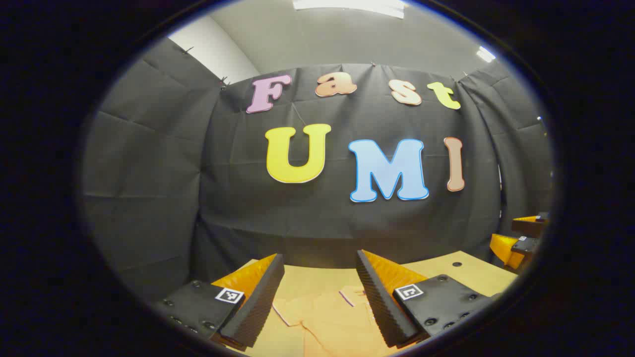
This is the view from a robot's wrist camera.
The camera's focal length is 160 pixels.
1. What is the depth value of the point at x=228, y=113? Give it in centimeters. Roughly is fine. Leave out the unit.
94
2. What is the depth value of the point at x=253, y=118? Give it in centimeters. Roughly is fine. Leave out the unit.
89
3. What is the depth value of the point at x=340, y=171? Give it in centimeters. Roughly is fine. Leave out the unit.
74
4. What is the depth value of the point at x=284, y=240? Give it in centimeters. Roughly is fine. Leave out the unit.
72
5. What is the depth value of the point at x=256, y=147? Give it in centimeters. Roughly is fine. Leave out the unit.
85
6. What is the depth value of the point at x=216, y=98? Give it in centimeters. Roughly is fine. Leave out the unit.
107
